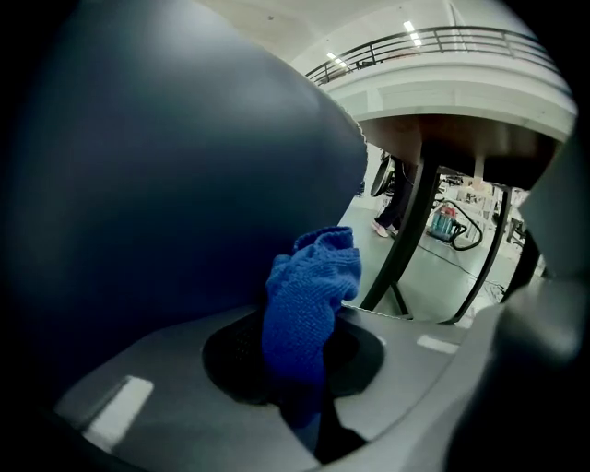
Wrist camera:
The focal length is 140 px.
1. From where this photo was taken, how far away is the spot at pixel x=307, y=306, in m? Number only.
0.067
2. From where this photo was taken, how far away is the cloth at x=312, y=293, in m? Number only.
0.068
3. From where this photo was taken, how far away is the spot at pixel x=388, y=277, in m? Number only.
0.385
4. From where this photo was taken, how far away is the spot at pixel x=319, y=257, in m? Number only.
0.075
5. From where this photo was taken, how far away is the spot at pixel x=345, y=252, in m? Number only.
0.082
